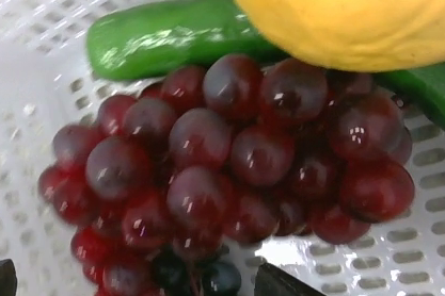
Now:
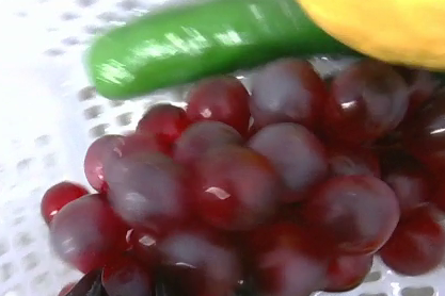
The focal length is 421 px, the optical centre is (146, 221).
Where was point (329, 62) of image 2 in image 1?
hidden
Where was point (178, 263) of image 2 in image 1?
moved
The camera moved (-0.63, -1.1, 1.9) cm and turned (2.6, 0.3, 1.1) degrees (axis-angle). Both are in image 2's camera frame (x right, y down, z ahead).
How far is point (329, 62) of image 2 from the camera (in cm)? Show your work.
Same point in image 1: hidden, so can't triangulate
Depth by eye ≈ 14.2 cm
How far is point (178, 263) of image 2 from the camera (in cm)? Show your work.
Same point in image 1: it moved, so can't triangulate
Depth by eye ≈ 12.1 cm
